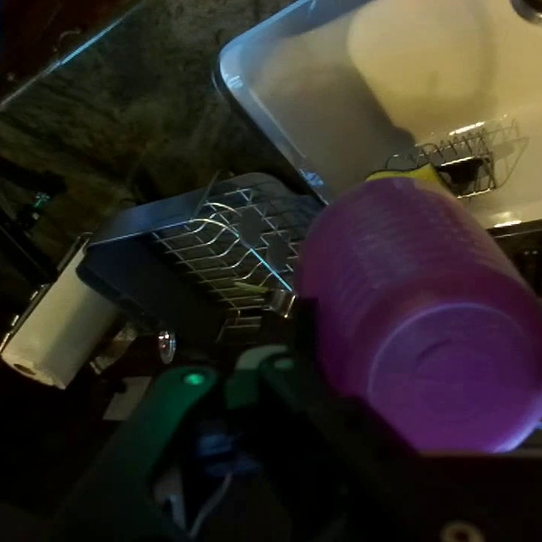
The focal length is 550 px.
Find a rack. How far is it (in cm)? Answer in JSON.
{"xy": [160, 217], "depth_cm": 84.5}
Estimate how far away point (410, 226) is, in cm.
15.6
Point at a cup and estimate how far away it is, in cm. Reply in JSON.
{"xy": [409, 248], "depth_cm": 14.7}
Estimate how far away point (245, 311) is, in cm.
108.5
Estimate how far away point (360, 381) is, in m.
0.135
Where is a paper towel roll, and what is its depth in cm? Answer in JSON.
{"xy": [58, 324], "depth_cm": 107.5}
